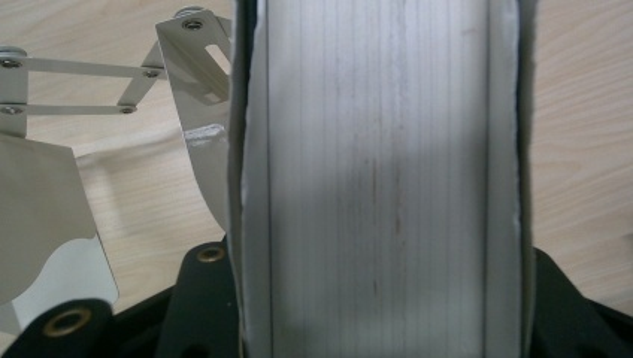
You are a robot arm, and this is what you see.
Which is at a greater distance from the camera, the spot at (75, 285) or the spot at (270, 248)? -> The spot at (75, 285).
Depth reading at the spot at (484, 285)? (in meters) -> 0.058 m.
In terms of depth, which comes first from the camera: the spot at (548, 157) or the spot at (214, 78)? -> The spot at (214, 78).
